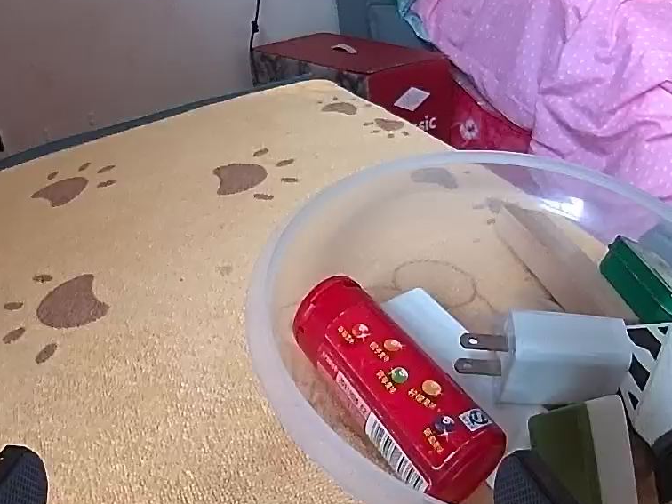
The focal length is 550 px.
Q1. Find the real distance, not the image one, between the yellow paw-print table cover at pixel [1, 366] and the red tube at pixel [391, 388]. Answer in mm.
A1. 181mm

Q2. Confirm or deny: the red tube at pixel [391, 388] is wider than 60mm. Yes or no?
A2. No

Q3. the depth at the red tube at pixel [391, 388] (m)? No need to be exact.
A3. 0.17m

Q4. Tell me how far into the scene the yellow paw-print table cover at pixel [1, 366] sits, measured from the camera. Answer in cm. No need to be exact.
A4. 24cm

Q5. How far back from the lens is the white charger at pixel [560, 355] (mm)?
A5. 154mm

